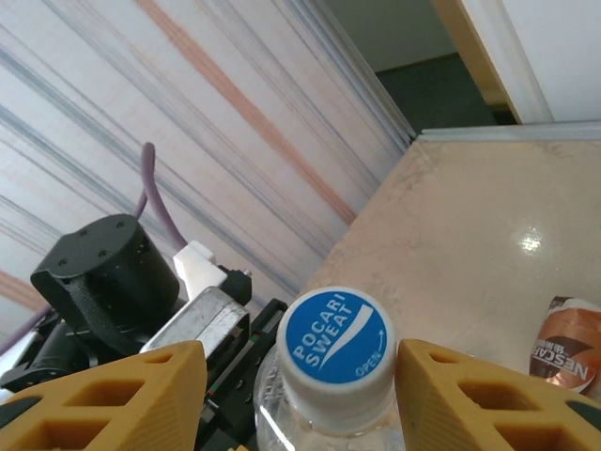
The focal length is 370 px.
1. how far is the blue cap at column 333, row 345 off the gripper centerline, left or right? Reply in plain English.
The off-center distance of the blue cap at column 333, row 345 from the gripper centerline is 0.008 meters right.
2. Estimate the distance between the camera and the blue cap at column 333, row 345. Reply in plain English.
In this image, the depth of the blue cap at column 333, row 345 is roughly 0.091 meters.
